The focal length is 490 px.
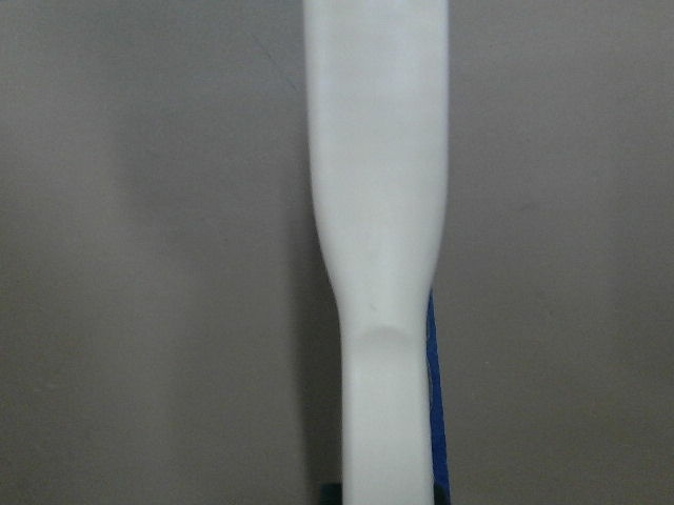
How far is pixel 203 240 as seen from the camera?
1.037 feet

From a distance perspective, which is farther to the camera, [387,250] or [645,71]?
[645,71]

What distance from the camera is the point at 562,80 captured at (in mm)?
306

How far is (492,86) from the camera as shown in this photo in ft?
1.008

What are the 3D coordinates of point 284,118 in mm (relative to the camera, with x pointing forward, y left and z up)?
(309, 34, 84)

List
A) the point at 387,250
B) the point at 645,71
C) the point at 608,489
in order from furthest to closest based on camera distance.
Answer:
the point at 608,489 > the point at 645,71 > the point at 387,250

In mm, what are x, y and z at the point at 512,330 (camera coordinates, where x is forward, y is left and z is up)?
(321, -115, -53)

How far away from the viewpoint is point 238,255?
31.7 centimetres

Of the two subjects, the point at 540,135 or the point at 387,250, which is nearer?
the point at 387,250

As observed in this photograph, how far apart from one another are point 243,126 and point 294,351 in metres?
0.150

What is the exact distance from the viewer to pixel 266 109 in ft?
1.013

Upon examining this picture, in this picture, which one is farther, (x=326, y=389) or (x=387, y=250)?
(x=326, y=389)

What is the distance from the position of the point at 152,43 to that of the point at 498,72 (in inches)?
8.60

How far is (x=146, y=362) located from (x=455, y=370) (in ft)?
0.672

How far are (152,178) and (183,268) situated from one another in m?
0.061

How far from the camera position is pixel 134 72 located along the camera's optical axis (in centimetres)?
30.7

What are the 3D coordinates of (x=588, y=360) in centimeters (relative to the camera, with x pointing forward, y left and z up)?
(32.2, -16.5, -7.3)

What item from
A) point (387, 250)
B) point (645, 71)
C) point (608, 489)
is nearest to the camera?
point (387, 250)

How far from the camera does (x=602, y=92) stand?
30.7cm

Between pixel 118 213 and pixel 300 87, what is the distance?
0.467 feet

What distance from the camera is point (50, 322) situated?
321 millimetres

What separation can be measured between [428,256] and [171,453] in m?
0.267

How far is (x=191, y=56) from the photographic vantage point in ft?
1.004
